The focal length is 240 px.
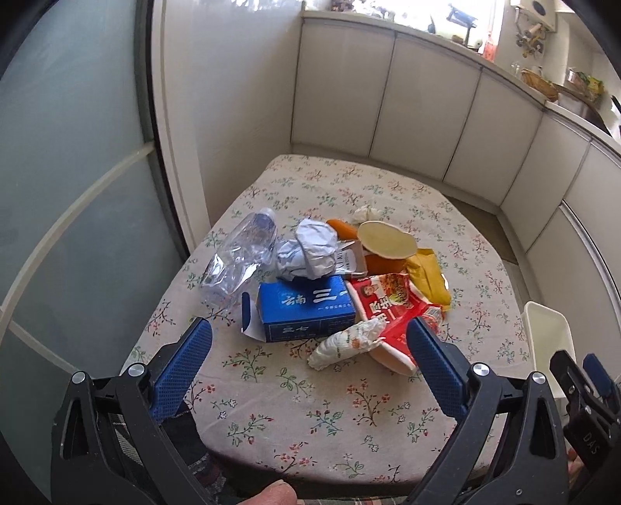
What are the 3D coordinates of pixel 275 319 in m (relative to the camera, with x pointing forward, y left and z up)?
(0.253, 0.038, -0.071)

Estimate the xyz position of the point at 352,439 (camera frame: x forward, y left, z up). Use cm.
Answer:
(20.0, -4.5, -20.2)

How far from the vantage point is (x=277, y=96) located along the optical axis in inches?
30.90

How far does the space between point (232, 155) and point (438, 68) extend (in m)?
0.91

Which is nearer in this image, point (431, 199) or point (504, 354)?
point (504, 354)

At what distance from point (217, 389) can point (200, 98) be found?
54.3 centimetres

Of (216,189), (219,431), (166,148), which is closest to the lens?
(219,431)

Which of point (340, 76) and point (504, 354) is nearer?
point (504, 354)

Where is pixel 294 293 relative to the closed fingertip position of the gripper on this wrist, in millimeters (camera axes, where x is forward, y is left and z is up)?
(148, 19, -11)

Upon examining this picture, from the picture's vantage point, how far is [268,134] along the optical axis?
83.8 centimetres

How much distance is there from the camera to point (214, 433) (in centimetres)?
18.7

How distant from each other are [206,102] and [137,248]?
37.6 cm

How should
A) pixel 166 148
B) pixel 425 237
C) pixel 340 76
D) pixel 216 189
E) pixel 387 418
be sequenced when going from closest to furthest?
pixel 387 418
pixel 166 148
pixel 425 237
pixel 216 189
pixel 340 76

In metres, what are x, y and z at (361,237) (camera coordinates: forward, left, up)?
(0.335, -0.072, 0.024)

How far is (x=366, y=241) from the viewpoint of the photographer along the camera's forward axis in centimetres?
33.3

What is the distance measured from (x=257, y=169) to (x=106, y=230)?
0.70 meters

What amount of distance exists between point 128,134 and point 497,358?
0.60 m

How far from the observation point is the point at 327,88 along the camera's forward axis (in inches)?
34.76

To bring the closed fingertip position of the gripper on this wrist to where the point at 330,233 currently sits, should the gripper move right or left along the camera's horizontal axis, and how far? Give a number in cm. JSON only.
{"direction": "right", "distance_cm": 2.4}

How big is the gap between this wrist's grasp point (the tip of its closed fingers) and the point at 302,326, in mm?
139

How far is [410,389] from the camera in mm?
243

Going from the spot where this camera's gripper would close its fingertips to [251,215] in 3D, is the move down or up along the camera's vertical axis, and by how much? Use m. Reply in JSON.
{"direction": "up", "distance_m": 0.093}

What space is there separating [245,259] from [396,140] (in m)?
0.98

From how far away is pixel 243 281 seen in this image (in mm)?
289

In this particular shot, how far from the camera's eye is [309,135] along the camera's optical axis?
3.551ft

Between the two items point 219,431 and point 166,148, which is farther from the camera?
point 166,148

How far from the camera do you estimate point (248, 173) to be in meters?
0.78
